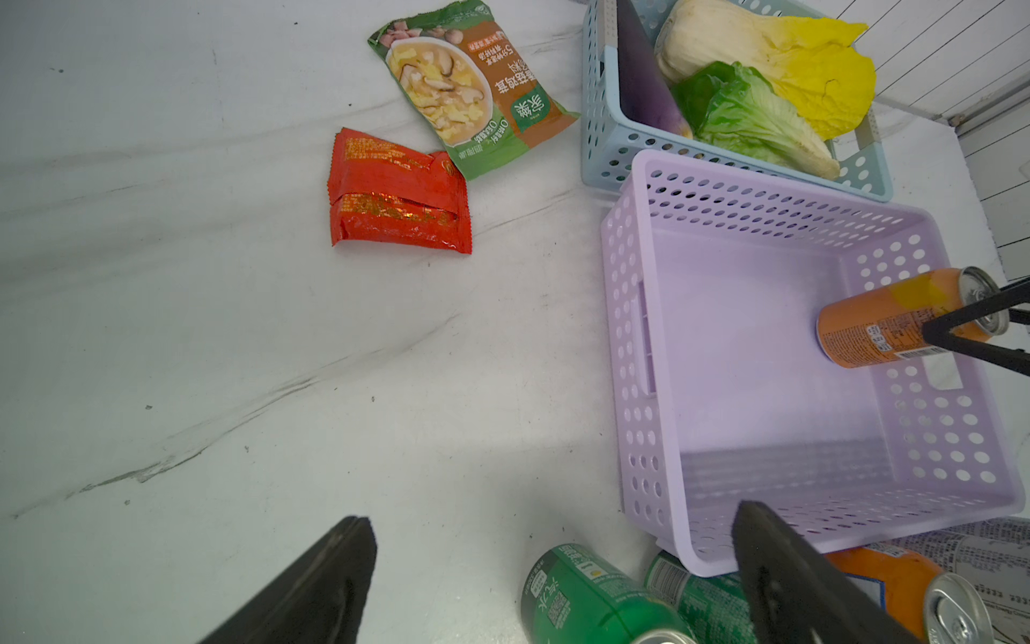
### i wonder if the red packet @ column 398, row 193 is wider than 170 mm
nope

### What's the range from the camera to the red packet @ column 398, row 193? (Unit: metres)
From the viewpoint of this photo, the red packet @ column 398, row 193 is 0.256 m away.

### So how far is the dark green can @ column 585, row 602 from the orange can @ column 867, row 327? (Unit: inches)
Measured point to point, the dark green can @ column 585, row 602 and the orange can @ column 867, row 327 are 13.2 in apart.

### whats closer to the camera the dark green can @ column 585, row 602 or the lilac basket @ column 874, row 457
Between the dark green can @ column 585, row 602 and the lilac basket @ column 874, row 457, the one closer to the camera is the dark green can.

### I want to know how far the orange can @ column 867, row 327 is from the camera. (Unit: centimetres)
Seen from the camera, the orange can @ column 867, row 327 lies at a depth of 32.4 cm.

